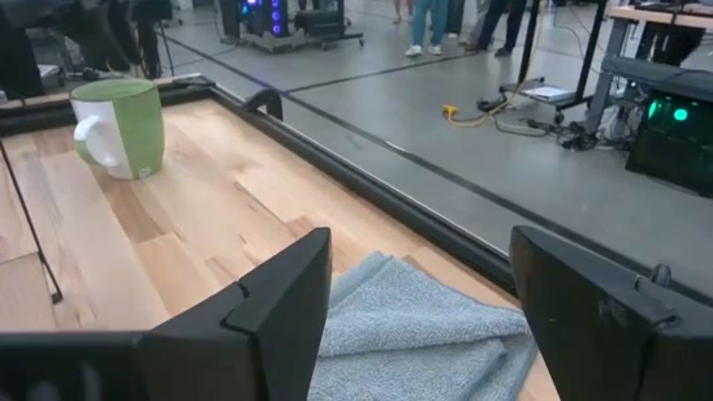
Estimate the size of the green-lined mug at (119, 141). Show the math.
Real size ≈ 12.0 cm
Endpoints: (113, 79), (123, 179)
Size in pixels = √((123 − 113)² + (179 − 79)²) = 100 px
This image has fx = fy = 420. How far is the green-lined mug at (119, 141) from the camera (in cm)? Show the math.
Distance = focal length × real size ÷ size in pixels = 420 × 12.0 ÷ 100 = 50.4 cm
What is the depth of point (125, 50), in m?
0.502
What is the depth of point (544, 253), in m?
0.087
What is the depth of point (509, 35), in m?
4.154
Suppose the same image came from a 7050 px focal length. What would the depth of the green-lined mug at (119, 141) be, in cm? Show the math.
Distance = focal length × real size ÷ size in pixels = 7050 × 12.0 ÷ 100 = 846.0 cm
